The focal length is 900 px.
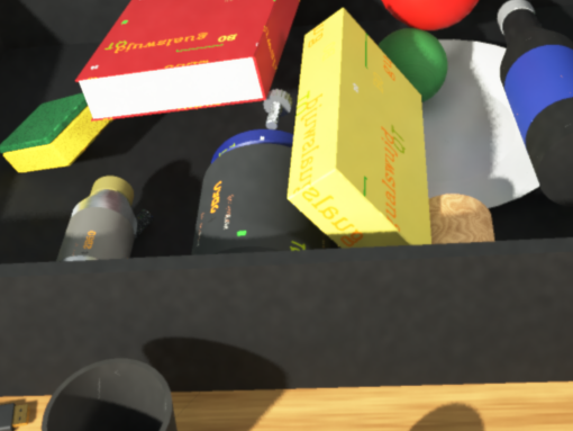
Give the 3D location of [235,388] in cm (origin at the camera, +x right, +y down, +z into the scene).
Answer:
(-3.2, 11.0, 57.1)

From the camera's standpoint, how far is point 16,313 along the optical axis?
1.721 feet

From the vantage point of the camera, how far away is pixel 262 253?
488 millimetres

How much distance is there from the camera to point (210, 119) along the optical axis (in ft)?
2.489

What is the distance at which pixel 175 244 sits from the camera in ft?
2.177

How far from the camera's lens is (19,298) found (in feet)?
1.687

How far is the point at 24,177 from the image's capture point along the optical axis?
738 mm

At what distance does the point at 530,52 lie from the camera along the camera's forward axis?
651mm

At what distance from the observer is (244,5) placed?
0.674 m

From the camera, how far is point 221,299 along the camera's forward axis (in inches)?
19.91
